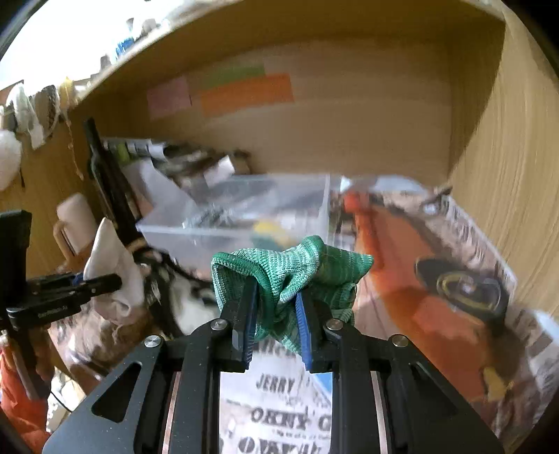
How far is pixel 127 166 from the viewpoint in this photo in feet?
1.152

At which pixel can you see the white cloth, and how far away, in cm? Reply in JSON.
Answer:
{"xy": [125, 300], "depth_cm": 18.0}

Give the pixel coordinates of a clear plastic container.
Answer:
(244,209)

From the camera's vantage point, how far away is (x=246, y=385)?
0.146 metres

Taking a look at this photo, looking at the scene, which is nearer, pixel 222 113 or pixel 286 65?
pixel 286 65

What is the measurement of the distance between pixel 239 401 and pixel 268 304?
0.107m

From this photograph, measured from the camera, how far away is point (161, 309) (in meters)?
0.185

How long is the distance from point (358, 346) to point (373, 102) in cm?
39.9

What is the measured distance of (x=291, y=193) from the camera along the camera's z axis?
36.8 cm

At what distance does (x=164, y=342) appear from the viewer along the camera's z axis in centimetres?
6.5

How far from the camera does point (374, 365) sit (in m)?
0.061

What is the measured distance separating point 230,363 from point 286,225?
0.298 m

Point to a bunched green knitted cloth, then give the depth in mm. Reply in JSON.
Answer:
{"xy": [297, 272], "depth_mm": 105}

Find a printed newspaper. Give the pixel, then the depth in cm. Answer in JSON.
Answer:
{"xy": [287, 415], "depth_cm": 11.8}

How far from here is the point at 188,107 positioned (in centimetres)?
41.7

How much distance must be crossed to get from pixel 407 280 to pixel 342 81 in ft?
1.127

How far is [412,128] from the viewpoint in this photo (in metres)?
0.308

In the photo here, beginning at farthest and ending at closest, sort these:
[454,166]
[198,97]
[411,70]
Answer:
1. [198,97]
2. [454,166]
3. [411,70]

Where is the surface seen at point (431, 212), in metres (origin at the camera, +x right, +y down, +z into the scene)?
(0.310, -0.037, 0.342)

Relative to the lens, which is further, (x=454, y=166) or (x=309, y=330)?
(x=454, y=166)

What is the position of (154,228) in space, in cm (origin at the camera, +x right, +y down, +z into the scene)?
(-16.0, -0.4, 25.7)
